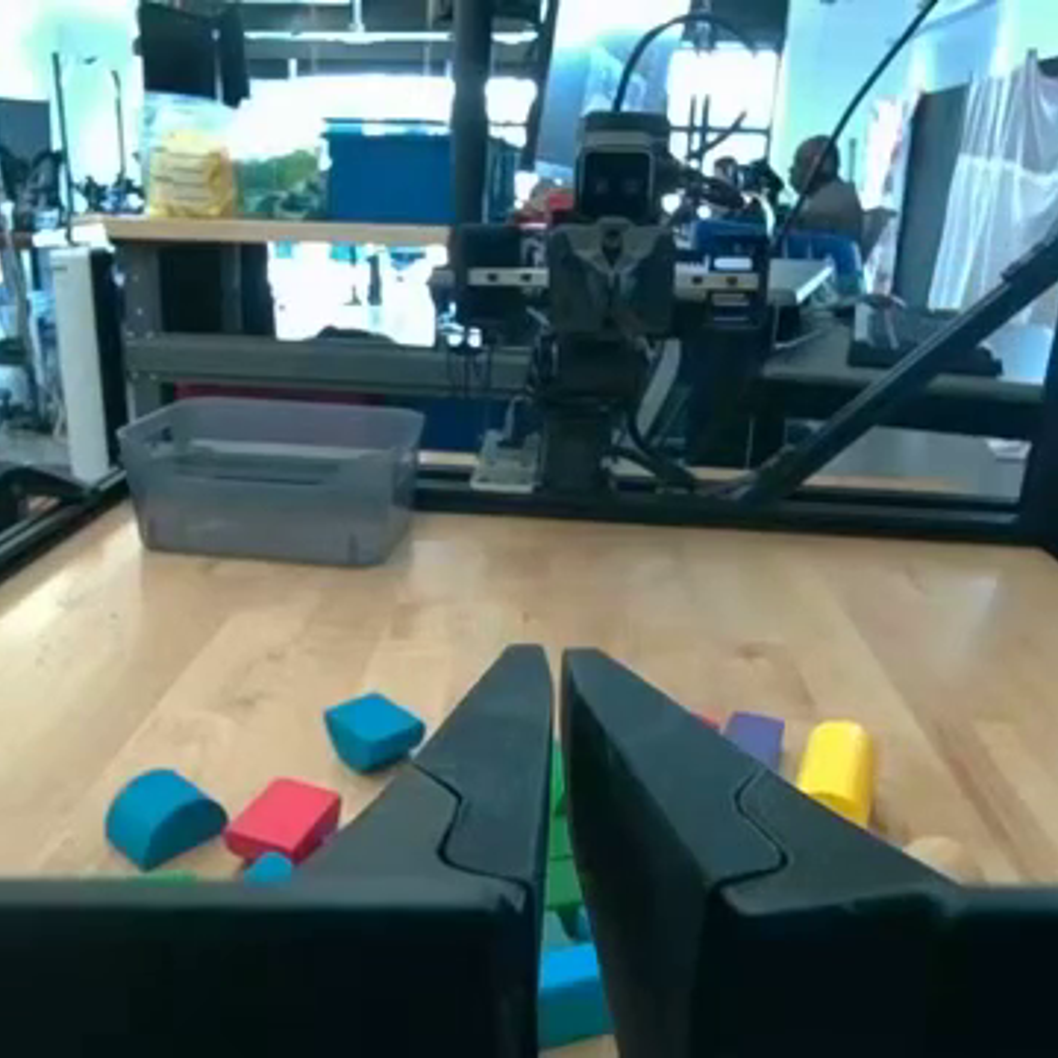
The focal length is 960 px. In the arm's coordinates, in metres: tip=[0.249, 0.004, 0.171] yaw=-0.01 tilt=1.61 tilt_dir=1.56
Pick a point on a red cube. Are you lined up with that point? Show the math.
Red cube: pixel (289, 821)
Spot straight below the gripper: below the picture
Offset right in the picture ≈ -0.072 m
Offset up in the picture ≈ 0.206 m
Picture right, in the arm's axes = (cos(yaw), sin(yaw)) = (cos(-0.01), sin(-0.01)) = (1.000, -0.010)
Picture up, in the arm's axes = (-sin(yaw), cos(yaw)) = (0.010, 1.000)
Move = offset right × picture right + offset up × picture up = -0.072 × (1.000, -0.010) + 0.206 × (0.010, 1.000) = (-0.070, 0.207) m
Target = tip + move = (0.249, 0.004) + (-0.070, 0.207) = (0.179, 0.211) m
Length of the move = √((-0.070)² + 0.207²) = 0.219 m
Lined up (within 0.02 m)? 0.219 ≥ 0.02, so no
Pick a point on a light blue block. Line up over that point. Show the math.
Light blue block: pixel (577, 1018)
Spot straight below the gripper: below the picture
Offset right in the picture ≈ 0.028 m
Offset up in the picture ≈ 0.130 m
Picture right, in the arm's axes = (cos(yaw), sin(yaw)) = (cos(-0.01), sin(-0.01)) = (1.000, -0.010)
Picture up, in the arm's axes = (-sin(yaw), cos(yaw)) = (0.010, 1.000)
Move = offset right × picture right + offset up × picture up = 0.028 × (1.000, -0.010) + 0.130 × (0.010, 1.000) = (0.029, 0.130) m
Target = tip + move = (0.249, 0.004) + (0.029, 0.130) = (0.278, 0.134) m
Length of the move = √(0.029² + 0.130²) = 0.133 m
Lined up to begin with (within 0.02 m)? 0.133 ≥ 0.02, so no
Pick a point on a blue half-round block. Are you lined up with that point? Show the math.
Blue half-round block: pixel (166, 818)
Spot straight below the gripper: below the picture
Offset right in the picture ≈ -0.119 m
Offset up in the picture ≈ 0.210 m
Picture right, in the arm's axes = (cos(yaw), sin(yaw)) = (cos(-0.01), sin(-0.01)) = (1.000, -0.010)
Picture up, in the arm's axes = (-sin(yaw), cos(yaw)) = (0.010, 1.000)
Move = offset right × picture right + offset up × picture up = -0.119 × (1.000, -0.010) + 0.210 × (0.010, 1.000) = (-0.117, 0.211) m
Target = tip + move = (0.249, 0.004) + (-0.117, 0.211) = (0.132, 0.215) m
Length of the move = √((-0.117)² + 0.211²) = 0.241 m
Lined up (within 0.02 m)? 0.241 ≥ 0.02, so no
